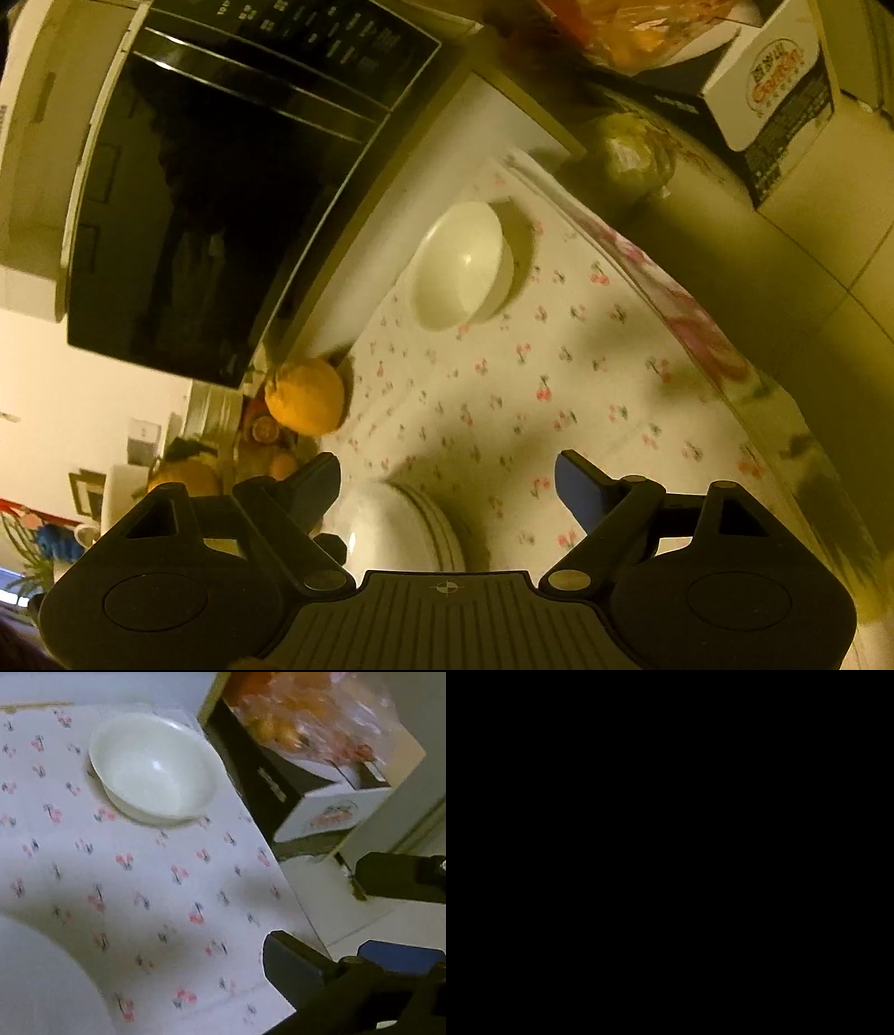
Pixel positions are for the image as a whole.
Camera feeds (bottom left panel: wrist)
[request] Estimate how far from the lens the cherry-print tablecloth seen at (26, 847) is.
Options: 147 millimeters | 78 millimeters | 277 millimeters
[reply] 277 millimeters
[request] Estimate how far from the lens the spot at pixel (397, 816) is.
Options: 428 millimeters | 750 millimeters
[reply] 750 millimeters
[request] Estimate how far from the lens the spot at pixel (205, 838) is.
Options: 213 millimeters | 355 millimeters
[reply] 355 millimeters
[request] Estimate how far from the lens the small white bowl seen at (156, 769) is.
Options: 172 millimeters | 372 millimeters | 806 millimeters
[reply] 372 millimeters
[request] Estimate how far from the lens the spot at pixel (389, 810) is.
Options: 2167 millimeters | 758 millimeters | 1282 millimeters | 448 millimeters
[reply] 758 millimeters
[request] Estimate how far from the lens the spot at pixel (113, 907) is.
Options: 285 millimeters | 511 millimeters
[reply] 285 millimeters
